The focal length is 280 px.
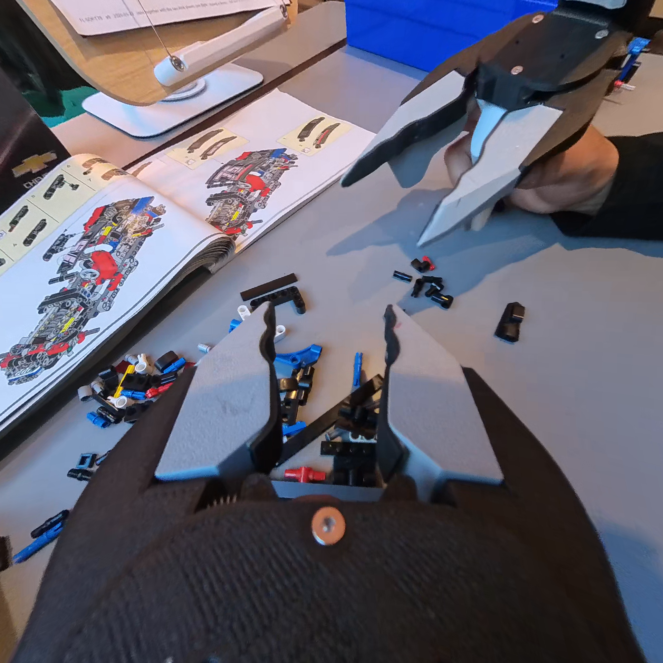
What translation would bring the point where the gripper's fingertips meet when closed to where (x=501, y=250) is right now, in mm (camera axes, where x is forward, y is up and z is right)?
(98, 58, 153)

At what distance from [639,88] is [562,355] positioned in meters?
0.49

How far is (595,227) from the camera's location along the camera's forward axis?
0.802 feet

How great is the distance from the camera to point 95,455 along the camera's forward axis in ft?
0.56

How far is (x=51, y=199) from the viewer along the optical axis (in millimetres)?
249

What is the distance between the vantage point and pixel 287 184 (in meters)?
0.29

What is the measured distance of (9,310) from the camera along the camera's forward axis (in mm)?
208

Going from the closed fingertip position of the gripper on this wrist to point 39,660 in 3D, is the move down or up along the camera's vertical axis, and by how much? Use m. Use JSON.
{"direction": "down", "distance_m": 0.061}

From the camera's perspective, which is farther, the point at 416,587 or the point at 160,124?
the point at 160,124

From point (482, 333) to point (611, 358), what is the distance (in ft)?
0.29

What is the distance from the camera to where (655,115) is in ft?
1.18

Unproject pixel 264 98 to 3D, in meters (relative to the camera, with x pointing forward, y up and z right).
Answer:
(0.383, 0.321, -0.092)

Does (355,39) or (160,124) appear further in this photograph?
(355,39)

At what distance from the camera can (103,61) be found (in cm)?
24.8

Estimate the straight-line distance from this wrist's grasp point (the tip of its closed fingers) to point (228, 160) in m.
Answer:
0.27

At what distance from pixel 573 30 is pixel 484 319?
0.572ft

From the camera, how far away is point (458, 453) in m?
0.07

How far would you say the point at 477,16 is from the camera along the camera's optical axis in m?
0.35

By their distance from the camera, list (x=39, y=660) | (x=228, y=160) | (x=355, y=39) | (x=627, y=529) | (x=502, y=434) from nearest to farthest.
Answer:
(x=39, y=660), (x=502, y=434), (x=627, y=529), (x=228, y=160), (x=355, y=39)

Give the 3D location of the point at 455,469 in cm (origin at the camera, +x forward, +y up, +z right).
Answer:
(6.2, -3.1, 2.8)

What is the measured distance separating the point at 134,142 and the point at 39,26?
126 mm

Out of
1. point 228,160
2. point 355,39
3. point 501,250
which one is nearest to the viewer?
point 501,250

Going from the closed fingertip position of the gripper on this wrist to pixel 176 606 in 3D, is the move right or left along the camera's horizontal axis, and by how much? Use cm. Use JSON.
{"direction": "left", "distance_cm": 2.3}

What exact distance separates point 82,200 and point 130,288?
116 millimetres

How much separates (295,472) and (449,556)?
0.13 meters

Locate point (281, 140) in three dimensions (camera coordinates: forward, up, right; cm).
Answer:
(34.1, 23.4, -6.1)

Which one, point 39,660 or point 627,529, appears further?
point 627,529
